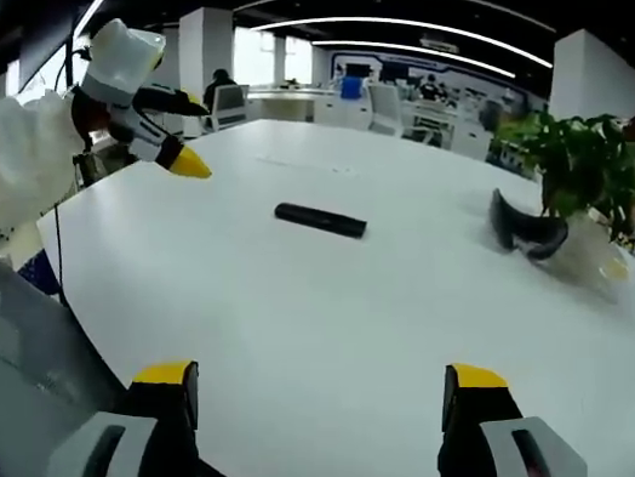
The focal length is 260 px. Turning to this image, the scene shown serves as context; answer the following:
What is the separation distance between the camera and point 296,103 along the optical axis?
2.908m

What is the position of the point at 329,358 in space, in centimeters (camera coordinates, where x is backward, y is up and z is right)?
(-21.8, -11.1, 1.1)

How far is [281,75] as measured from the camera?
498.2cm

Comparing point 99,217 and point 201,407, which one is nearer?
point 201,407

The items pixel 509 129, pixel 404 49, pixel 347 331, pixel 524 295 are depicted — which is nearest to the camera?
pixel 347 331

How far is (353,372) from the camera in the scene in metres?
0.207

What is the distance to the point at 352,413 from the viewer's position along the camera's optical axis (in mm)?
174

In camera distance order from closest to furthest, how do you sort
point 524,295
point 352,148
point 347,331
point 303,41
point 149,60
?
1. point 149,60
2. point 347,331
3. point 524,295
4. point 352,148
5. point 303,41

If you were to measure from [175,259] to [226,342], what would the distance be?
164 mm

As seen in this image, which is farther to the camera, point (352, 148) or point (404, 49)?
point (404, 49)

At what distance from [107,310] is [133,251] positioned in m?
0.120

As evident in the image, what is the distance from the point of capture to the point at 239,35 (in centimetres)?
354.1

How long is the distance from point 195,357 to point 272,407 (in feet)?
0.291

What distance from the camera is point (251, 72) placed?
4.238m

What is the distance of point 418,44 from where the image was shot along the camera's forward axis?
4.081 m

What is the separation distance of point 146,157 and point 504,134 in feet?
2.050

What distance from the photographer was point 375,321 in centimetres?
25.6

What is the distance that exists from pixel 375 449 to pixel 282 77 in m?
6.282

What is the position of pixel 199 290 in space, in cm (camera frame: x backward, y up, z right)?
(-27.7, -6.2, -14.1)

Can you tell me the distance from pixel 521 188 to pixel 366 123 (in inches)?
76.24

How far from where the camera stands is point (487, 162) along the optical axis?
213.5 centimetres

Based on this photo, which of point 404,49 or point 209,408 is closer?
point 209,408

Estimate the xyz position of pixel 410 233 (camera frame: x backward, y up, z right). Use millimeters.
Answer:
(-396, 8, 150)
